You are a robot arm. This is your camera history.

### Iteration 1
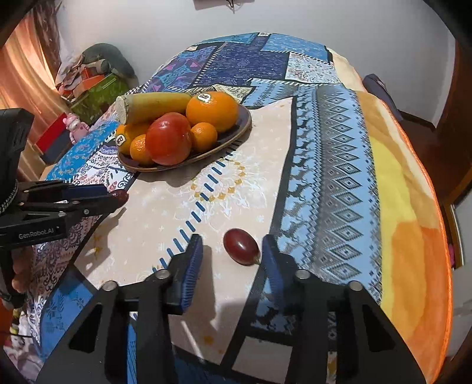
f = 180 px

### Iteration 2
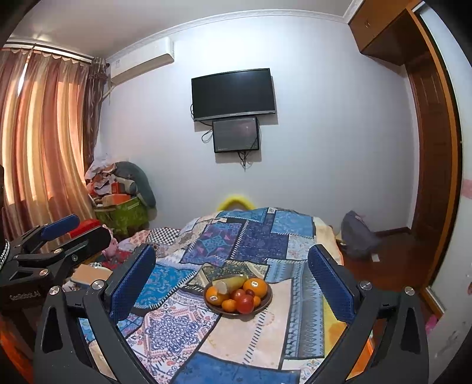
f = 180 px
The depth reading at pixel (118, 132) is 175.6 cm.
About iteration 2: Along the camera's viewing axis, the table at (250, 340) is 30.4 cm out.
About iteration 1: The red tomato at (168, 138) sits 14.7 cm from the camera.
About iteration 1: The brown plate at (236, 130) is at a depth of 21.2 cm.
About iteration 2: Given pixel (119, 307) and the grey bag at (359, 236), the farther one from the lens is the grey bag at (359, 236).
